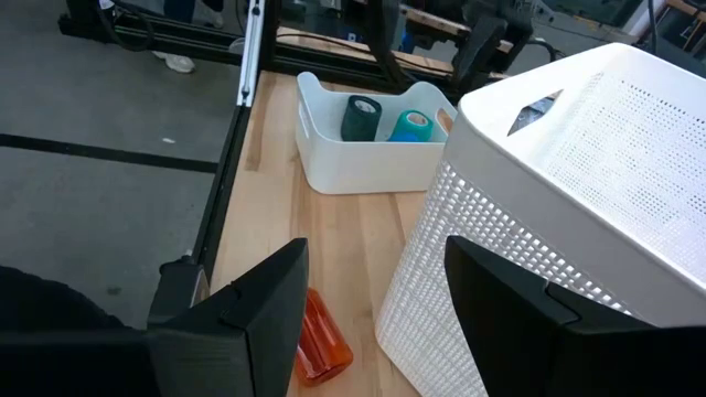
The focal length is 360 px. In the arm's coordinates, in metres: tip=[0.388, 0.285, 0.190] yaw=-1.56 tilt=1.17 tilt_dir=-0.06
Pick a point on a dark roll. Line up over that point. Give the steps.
Dark roll: pixel (361, 117)
Where the gripper would land: below the picture
Error right in the picture ≈ 0.027 m
Error up in the picture ≈ 0.325 m
Picture right, in the arm's axes = (cos(yaw), sin(yaw)) = (cos(-1.56), sin(-1.56)) = (0.011, -1.000)
Picture up, in the arm's axes = (-sin(yaw), cos(yaw)) = (1.000, 0.011)
Move = error right · picture right + error up · picture up = 0.027 · (0.011, -1.000) + 0.325 · (1.000, 0.011) = (0.325, -0.023) m
New position = tip + move = (0.388, 0.285) + (0.325, -0.023) = (0.713, 0.262) m
Length of the move = √(0.325² + (-0.023)²) = 0.326 m
Lined up already (within 0.02 m)? 0.326 ≥ 0.02, so no
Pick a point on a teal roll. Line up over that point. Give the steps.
Teal roll: pixel (412, 126)
Where the gripper would land: below the picture
Error right in the picture ≈ 0.089 m
Error up in the picture ≈ 0.314 m
Picture right, in the arm's axes = (cos(yaw), sin(yaw)) = (cos(-1.56), sin(-1.56)) = (0.011, -1.000)
Picture up, in the arm's axes = (-sin(yaw), cos(yaw)) = (1.000, 0.011)
Move = error right · picture right + error up · picture up = 0.089 · (0.011, -1.000) + 0.314 · (1.000, 0.011) = (0.315, -0.086) m
New position = tip + move = (0.388, 0.285) + (0.315, -0.086) = (0.703, 0.199) m
Length of the move = √(0.315² + (-0.086)²) = 0.327 m
Lined up already (within 0.02 m)? 0.327 ≥ 0.02, so no
